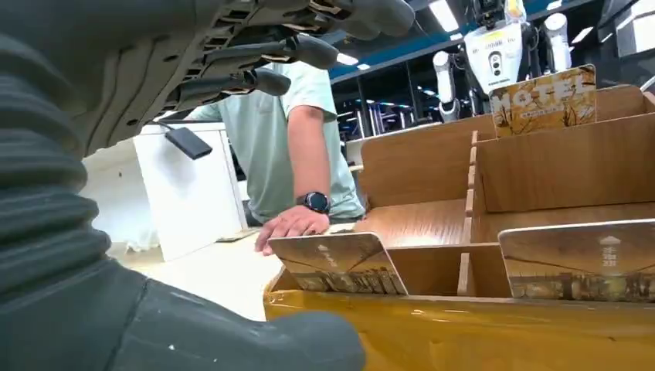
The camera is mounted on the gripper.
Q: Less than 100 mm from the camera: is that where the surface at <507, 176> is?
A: nope
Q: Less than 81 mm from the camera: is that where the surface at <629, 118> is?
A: nope
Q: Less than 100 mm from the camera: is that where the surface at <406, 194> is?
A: nope
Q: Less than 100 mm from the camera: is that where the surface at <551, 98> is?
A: nope
